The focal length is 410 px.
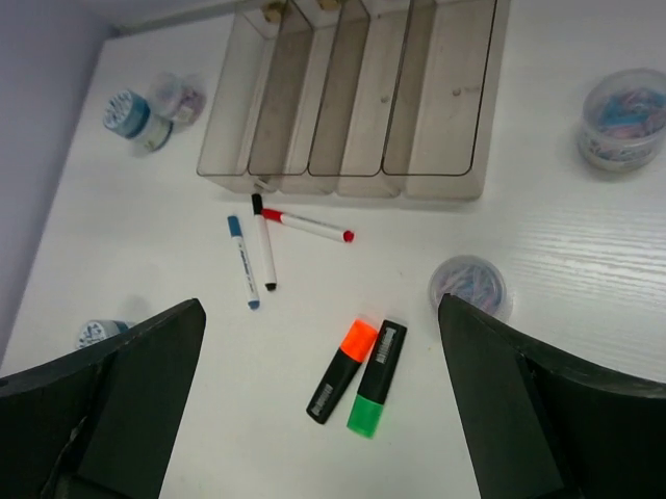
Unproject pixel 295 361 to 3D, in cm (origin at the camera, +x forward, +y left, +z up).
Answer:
(43.0, 4.2, -11.4)

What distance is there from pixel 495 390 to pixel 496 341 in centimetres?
1.2

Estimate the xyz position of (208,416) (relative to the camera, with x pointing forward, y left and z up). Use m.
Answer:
(0.467, 0.144, -0.187)

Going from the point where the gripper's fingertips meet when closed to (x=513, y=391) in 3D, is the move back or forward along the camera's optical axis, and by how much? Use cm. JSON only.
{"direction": "back", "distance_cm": 6.1}

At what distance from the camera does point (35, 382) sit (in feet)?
0.247

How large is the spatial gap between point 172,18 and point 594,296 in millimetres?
744

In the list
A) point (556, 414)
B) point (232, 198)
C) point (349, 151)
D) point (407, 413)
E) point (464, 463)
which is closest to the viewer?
point (556, 414)

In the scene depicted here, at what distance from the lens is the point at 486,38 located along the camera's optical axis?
0.402m

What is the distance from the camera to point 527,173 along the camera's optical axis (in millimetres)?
362

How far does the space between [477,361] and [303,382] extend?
334 mm

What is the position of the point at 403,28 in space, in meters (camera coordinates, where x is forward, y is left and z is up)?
(0.454, -0.076, 0.249)

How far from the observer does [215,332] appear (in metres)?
0.487

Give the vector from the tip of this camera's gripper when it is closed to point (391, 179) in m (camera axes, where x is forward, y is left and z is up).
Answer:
(0.215, -0.055, 0.084)

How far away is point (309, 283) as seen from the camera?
442 millimetres

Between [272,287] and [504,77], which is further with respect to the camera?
[272,287]

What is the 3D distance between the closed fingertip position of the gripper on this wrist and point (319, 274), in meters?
0.289

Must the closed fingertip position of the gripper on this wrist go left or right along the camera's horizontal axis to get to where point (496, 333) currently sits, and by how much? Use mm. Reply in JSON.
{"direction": "right", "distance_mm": 46}

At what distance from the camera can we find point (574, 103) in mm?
355

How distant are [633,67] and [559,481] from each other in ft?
1.286

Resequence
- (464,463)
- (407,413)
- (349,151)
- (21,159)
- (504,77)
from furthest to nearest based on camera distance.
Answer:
(21,159)
(349,151)
(504,77)
(407,413)
(464,463)

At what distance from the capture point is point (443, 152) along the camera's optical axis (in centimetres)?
40.1

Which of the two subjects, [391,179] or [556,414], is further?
[391,179]

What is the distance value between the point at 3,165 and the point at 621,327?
2.903ft

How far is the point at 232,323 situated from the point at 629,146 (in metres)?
0.410

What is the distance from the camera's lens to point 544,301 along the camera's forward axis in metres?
0.333

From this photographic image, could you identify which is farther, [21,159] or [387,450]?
[21,159]

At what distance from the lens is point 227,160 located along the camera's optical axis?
1.685 ft
